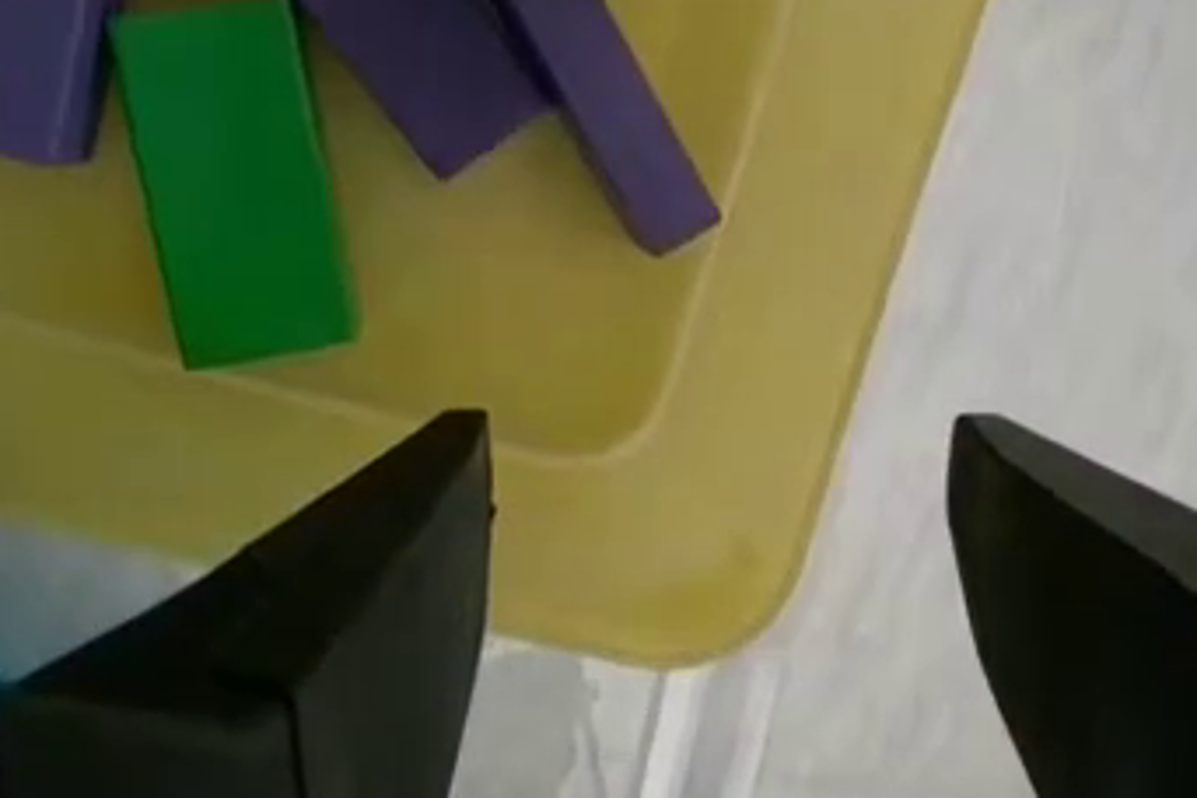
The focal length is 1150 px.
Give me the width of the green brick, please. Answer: about 3.0 centimeters
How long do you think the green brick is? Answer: about 5.9 centimeters
